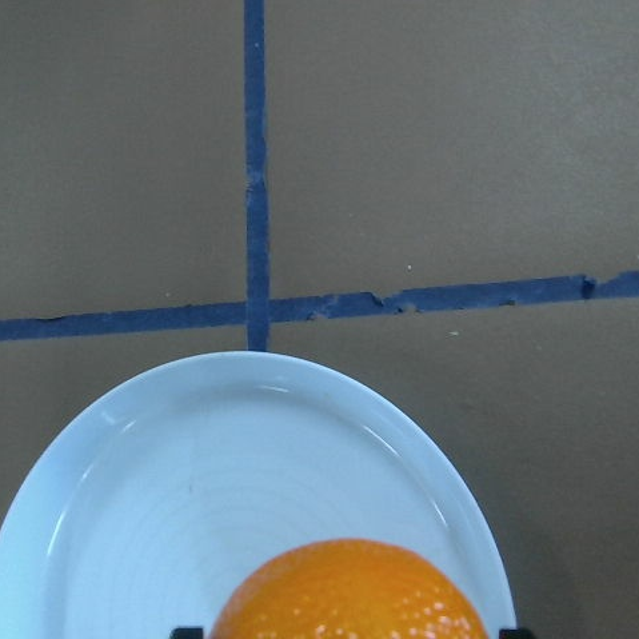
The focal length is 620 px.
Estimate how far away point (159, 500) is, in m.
0.240
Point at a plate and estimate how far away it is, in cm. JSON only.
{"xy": [204, 494], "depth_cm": 23.7}
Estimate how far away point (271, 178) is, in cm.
27.1
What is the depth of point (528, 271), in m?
0.236
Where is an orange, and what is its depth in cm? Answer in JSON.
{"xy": [350, 591], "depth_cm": 16.8}
